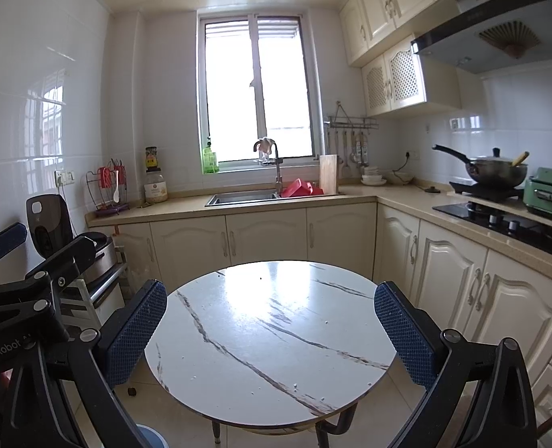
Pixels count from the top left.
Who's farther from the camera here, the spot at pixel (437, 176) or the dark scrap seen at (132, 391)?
I think the spot at pixel (437, 176).
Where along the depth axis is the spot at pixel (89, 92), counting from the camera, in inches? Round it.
44 inches, roughly.
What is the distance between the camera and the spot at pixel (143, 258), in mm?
Roughly 1276 millimeters from the viewpoint.
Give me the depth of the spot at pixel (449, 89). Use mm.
It's 1041 millimeters away.
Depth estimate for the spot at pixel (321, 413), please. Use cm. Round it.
28 centimeters, roughly.
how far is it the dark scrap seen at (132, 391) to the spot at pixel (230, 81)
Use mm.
I get 2203 millimeters.
